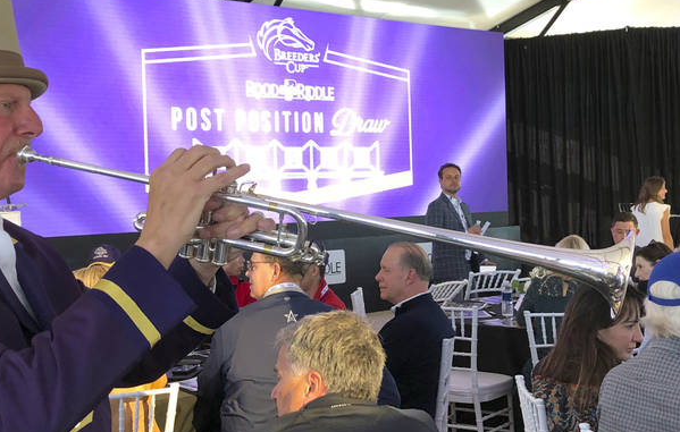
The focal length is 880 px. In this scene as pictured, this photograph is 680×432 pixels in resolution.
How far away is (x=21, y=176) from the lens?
4.05 feet

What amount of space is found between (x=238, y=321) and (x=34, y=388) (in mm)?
2319

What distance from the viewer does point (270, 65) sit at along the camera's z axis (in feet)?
27.1

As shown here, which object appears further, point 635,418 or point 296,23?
point 296,23

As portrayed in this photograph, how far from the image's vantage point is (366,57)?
354 inches

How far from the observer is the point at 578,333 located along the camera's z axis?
113 inches

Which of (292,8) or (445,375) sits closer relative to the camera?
(445,375)

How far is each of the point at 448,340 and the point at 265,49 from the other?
4.89m

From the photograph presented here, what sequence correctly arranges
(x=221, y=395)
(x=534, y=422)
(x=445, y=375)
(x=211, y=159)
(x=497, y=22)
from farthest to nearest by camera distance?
1. (x=497, y=22)
2. (x=445, y=375)
3. (x=221, y=395)
4. (x=534, y=422)
5. (x=211, y=159)

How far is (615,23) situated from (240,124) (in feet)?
21.5

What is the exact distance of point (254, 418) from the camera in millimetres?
3144

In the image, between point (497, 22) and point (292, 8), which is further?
point (497, 22)

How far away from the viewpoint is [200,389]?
3.39 m

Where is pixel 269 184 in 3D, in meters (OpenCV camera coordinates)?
(-0.65, -0.29, 8.18)

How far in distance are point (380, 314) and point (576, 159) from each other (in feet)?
13.5

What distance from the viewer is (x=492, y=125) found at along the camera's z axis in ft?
33.8

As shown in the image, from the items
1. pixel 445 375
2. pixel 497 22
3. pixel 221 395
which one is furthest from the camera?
pixel 497 22

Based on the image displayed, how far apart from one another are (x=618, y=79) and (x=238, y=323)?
1005 cm

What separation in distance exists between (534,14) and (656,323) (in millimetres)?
9047

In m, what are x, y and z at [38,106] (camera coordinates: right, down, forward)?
(-2.21, -0.80, 6.48)

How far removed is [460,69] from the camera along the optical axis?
32.5 ft

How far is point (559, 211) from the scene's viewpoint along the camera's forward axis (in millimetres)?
12083

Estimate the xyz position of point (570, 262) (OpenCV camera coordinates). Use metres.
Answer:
(0.49, 0.10, 1.88)
